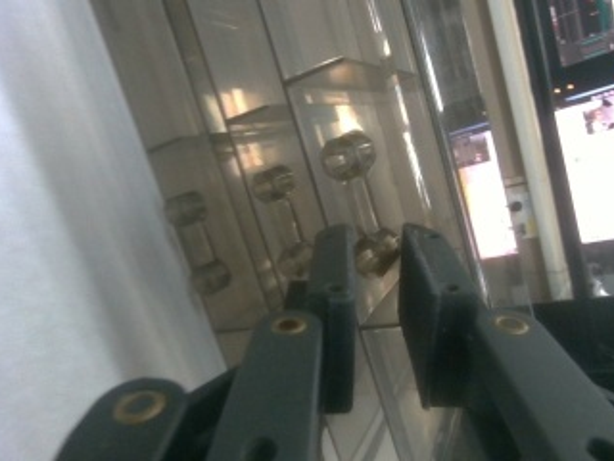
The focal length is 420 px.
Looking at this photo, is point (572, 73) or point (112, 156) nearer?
point (112, 156)

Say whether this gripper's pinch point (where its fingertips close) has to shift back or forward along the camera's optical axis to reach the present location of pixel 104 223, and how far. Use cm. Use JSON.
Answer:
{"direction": "forward", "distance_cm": 3.2}

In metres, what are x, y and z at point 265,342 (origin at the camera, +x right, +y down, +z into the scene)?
(-0.006, 0.017, 0.065)

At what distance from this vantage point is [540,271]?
1.16m

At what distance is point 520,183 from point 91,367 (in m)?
1.24

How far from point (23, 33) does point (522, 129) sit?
1230 mm

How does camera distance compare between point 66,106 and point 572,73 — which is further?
point 572,73

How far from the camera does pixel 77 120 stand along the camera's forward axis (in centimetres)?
14.2

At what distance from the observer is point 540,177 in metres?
1.11

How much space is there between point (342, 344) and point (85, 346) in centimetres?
9.3

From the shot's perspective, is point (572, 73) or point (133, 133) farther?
point (572, 73)

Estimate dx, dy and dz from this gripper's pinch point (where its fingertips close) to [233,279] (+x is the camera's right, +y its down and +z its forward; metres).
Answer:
(-0.041, 0.009, 0.025)

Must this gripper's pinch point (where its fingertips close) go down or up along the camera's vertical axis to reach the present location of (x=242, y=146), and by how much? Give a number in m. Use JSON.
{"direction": "up", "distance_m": 0.030}

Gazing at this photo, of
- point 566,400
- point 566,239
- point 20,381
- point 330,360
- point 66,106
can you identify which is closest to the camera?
point 566,400

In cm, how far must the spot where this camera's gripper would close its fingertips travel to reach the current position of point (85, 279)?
9.0

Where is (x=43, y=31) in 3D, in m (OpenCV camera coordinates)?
(-0.084, -0.063, 0.139)

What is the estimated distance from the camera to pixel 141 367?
0.14 m

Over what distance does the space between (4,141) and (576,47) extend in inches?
58.52

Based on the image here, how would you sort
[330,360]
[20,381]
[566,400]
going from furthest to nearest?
[20,381], [330,360], [566,400]

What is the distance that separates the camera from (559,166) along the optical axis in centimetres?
93.9

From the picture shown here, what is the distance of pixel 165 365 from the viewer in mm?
152

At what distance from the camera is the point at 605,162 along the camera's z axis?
123.2 centimetres

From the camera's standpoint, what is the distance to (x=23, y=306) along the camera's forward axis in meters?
0.12

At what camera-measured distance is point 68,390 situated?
125mm

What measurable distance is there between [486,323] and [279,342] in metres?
0.03

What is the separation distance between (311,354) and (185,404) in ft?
0.06

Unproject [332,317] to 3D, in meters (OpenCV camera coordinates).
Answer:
(0.005, 0.015, 0.074)
